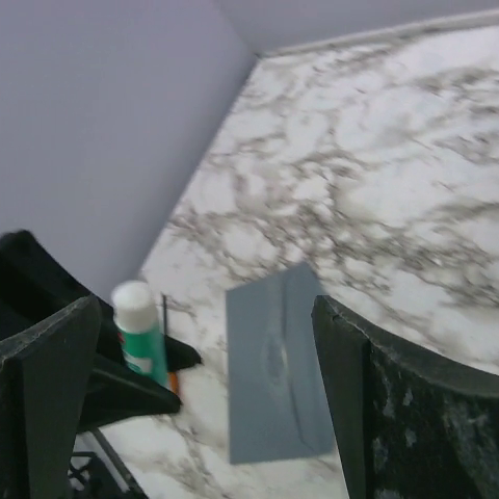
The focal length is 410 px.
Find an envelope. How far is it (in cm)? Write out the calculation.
Pixel: (278, 404)
Endpoints: (270, 276), (282, 458)
Span in pixels = sqrt((282 - 270)^2 + (458 - 276)^2) = 182 px
Real span: about 21.6 cm
Depth = focal length * real span / span in pixels = 410 * 21.6 / 182 = 48.7 cm
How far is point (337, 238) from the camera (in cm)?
49.8
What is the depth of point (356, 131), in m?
0.55
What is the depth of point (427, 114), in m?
0.49
